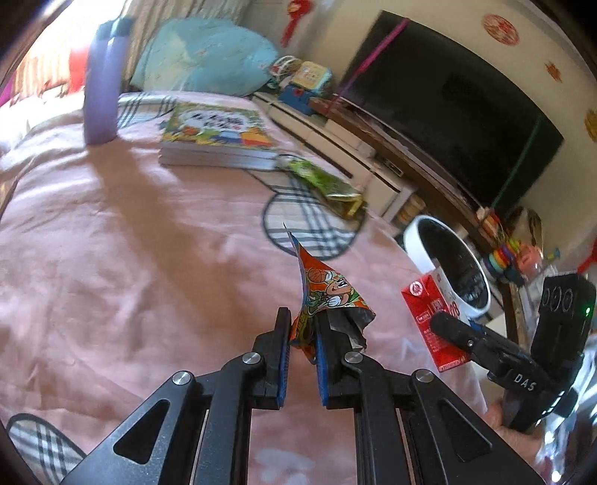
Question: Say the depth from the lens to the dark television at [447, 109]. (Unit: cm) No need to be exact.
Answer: About 82 cm.

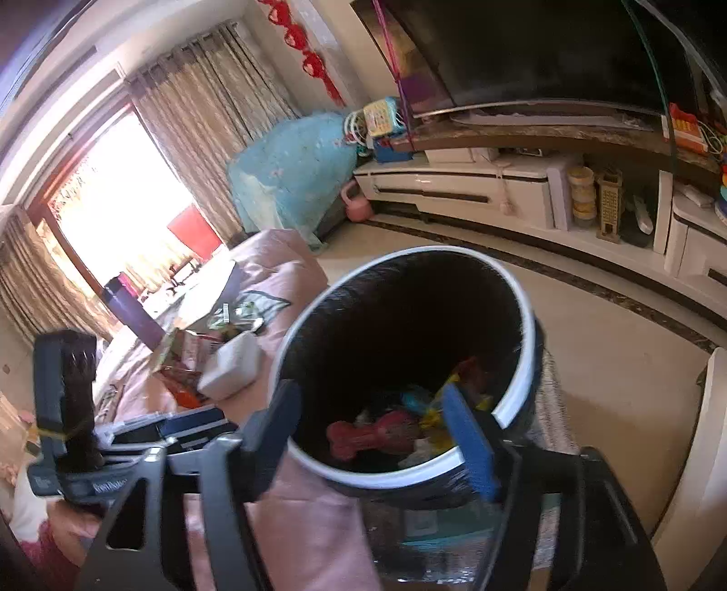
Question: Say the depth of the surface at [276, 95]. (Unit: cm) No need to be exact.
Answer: About 176 cm.

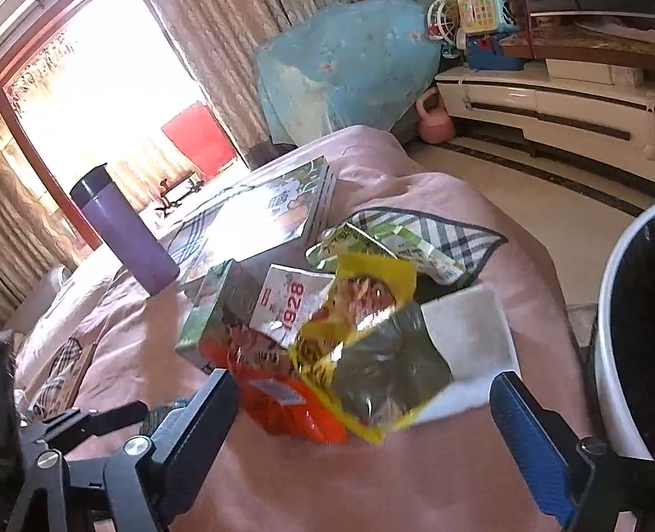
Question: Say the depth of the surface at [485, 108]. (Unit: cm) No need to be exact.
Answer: About 113 cm.

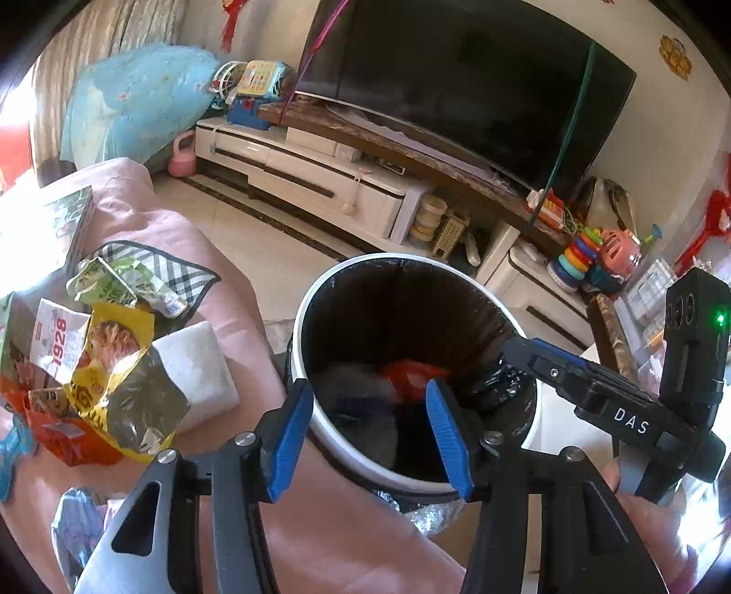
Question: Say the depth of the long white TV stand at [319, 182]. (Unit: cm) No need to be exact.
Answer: About 92 cm.

